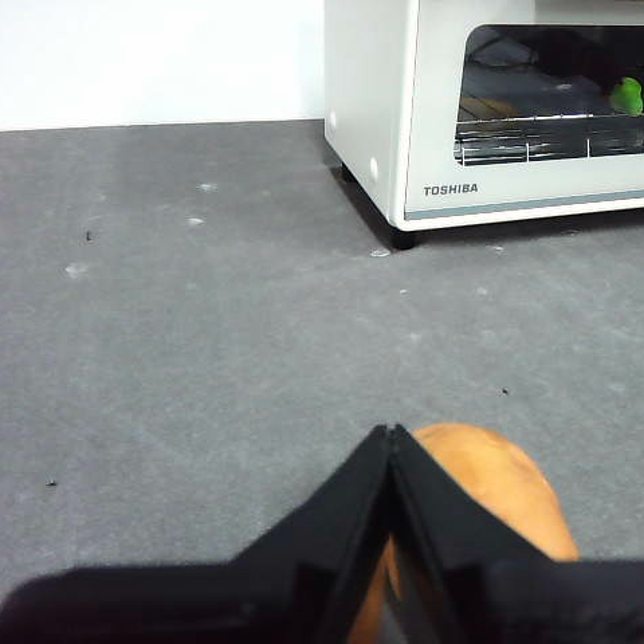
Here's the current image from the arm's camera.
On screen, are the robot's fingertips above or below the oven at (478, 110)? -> below
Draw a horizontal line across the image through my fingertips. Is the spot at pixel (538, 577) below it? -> yes
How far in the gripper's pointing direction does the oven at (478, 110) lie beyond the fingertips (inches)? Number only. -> 12.7
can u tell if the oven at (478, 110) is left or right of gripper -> right
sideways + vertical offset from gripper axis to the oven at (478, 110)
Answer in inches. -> right by 2.3, then up by 2.4
